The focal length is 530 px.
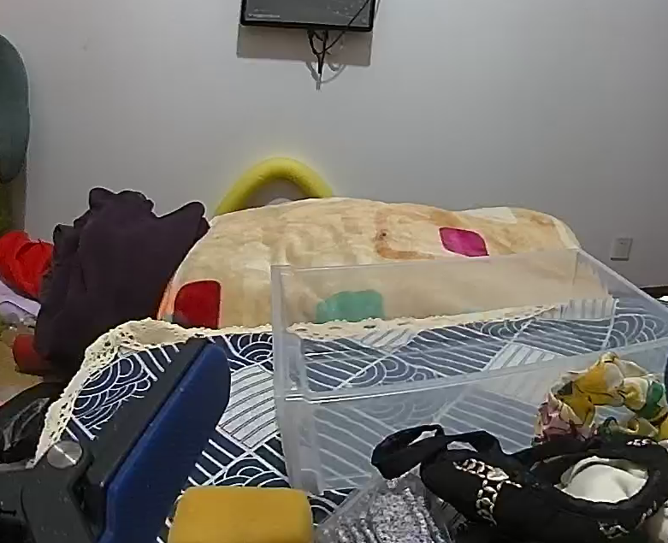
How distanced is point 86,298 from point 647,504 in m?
0.742

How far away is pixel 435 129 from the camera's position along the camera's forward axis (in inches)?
63.55

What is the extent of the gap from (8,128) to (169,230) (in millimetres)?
990

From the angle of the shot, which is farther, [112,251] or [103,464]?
[112,251]

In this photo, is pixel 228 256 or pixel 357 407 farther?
pixel 228 256

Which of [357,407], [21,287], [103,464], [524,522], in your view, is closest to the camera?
[103,464]

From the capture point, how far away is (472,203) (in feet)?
5.645

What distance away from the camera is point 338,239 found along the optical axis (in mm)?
848

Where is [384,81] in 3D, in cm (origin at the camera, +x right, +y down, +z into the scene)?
(14.5, -58.4, 154.7)

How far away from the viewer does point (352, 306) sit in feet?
1.334

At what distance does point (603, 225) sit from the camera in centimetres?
178.0

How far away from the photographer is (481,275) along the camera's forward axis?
41.2 centimetres

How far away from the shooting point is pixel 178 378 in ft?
0.330

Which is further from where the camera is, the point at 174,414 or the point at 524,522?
the point at 524,522

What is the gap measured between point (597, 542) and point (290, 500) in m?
0.138

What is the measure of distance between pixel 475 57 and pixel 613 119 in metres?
0.577

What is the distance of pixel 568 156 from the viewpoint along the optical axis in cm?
166.9

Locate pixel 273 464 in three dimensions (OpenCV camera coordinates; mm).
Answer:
(-41, 117, 304)

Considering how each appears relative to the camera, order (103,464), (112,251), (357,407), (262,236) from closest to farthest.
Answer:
1. (103,464)
2. (357,407)
3. (112,251)
4. (262,236)

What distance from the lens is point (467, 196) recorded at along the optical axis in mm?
1710

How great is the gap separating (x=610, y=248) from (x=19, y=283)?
6.321 ft

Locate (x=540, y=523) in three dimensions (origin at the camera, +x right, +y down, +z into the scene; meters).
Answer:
(0.073, 0.100, 0.174)

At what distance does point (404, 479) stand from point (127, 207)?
2.698ft
